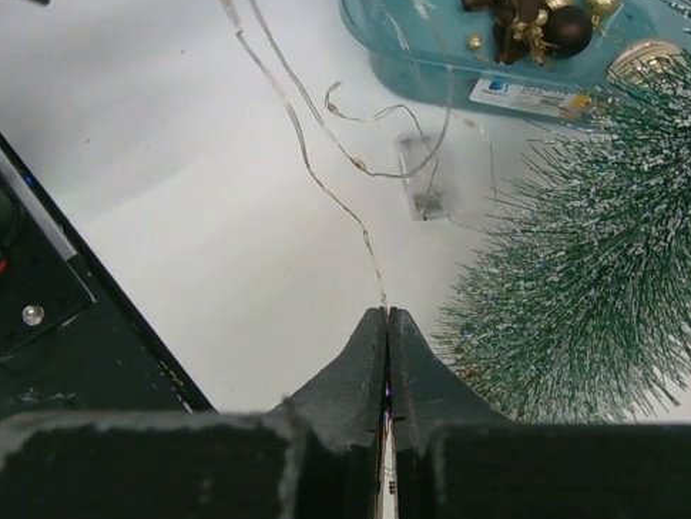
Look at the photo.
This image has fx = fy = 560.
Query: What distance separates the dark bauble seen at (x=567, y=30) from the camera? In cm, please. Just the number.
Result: 52.4
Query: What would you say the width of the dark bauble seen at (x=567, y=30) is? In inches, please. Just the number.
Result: 1.9
